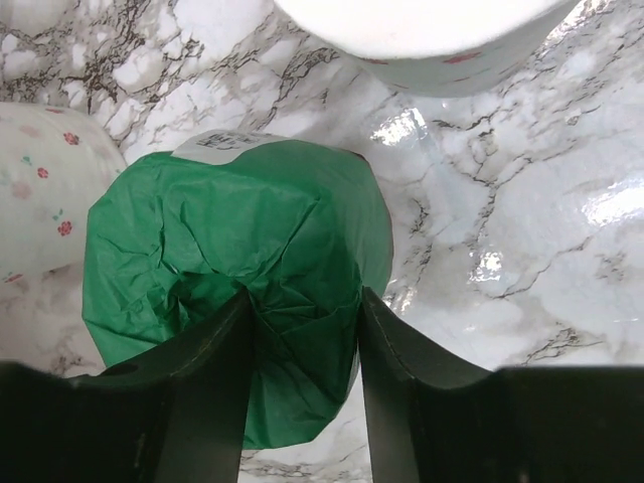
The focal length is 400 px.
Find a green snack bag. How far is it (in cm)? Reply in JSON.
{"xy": [276, 216], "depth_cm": 11.4}
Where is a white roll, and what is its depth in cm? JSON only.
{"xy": [61, 161], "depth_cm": 22.4}
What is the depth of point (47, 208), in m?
0.214
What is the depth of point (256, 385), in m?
0.129
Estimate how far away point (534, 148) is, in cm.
18.7
